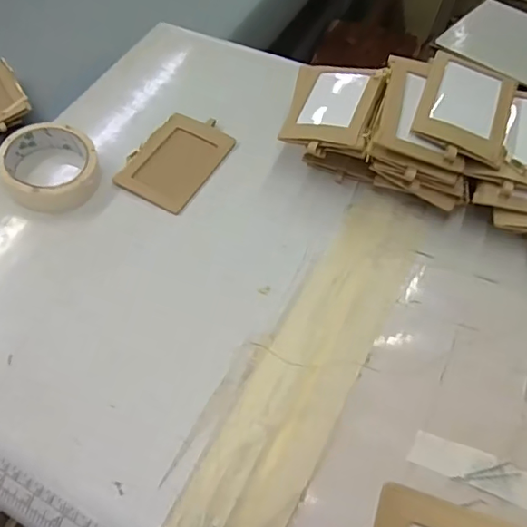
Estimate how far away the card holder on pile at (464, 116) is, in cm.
43.8
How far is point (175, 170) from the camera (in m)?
0.513
